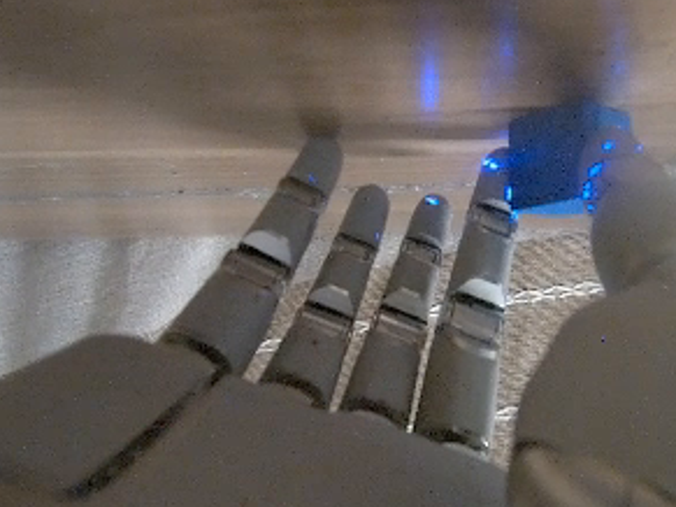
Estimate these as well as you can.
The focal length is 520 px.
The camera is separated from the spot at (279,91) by 13 cm.
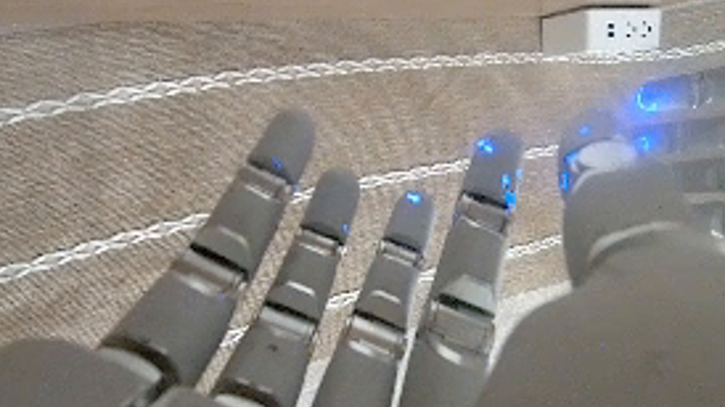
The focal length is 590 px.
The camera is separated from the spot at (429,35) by 64 cm.
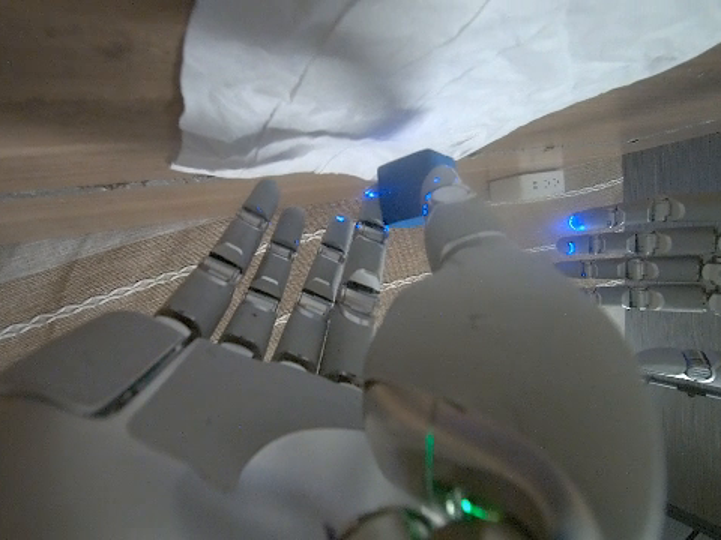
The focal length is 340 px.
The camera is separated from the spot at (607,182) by 85 cm.
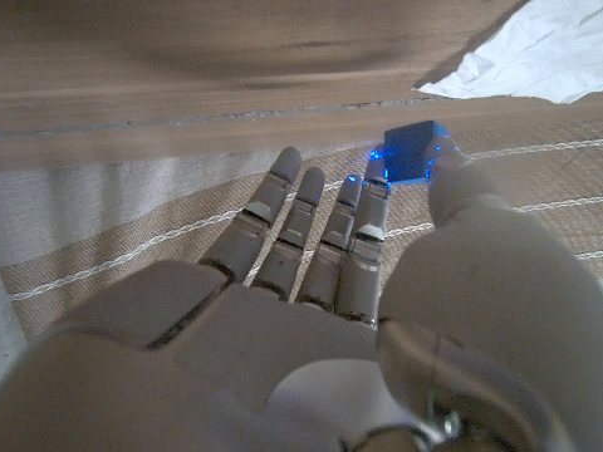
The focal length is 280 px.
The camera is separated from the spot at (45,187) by 53 cm.
